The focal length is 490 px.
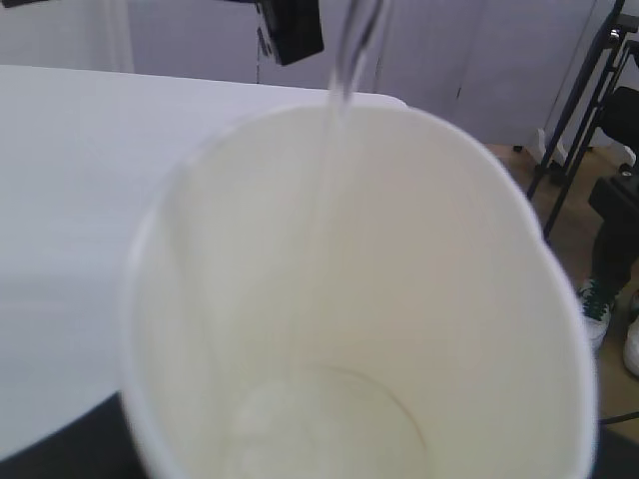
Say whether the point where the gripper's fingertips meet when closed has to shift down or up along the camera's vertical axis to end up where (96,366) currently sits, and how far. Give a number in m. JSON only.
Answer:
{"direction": "down", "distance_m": 0.033}

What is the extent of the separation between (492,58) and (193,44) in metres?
1.022

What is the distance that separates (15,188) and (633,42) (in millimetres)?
1605

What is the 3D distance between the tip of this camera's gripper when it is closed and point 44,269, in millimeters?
212

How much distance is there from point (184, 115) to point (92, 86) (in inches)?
4.14

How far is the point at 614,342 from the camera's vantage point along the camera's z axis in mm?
1304

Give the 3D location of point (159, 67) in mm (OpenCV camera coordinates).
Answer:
(-451, -439, 1391)

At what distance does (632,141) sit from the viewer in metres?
1.353

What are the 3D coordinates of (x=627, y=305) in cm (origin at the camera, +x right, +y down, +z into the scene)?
(88.6, 23.8, 142.5)

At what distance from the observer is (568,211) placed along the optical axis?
1.787m

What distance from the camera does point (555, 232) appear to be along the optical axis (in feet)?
5.485

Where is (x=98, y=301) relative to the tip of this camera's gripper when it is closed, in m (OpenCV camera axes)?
(-0.116, 0.009, 0.133)

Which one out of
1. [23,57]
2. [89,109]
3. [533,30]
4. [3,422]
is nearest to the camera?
[3,422]

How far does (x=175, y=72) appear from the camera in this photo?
1.406 meters

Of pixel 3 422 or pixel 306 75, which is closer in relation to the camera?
pixel 3 422

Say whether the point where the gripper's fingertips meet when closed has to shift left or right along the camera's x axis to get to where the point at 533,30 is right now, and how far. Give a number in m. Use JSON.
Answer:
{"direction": "right", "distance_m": 0.728}

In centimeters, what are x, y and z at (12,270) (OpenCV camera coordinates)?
(-16.4, 2.5, 26.5)

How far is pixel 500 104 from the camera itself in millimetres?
1854

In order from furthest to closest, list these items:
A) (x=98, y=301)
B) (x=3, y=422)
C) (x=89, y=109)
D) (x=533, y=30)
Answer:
1. (x=533, y=30)
2. (x=89, y=109)
3. (x=98, y=301)
4. (x=3, y=422)

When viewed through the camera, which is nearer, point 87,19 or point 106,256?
point 106,256

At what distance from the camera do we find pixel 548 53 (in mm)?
1753

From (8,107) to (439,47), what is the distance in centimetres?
149.6

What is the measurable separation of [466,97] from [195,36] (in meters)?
0.990

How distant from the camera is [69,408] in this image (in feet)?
0.671

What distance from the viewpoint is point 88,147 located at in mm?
379

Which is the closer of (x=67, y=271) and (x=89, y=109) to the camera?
(x=67, y=271)

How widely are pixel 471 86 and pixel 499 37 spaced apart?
0.594 ft
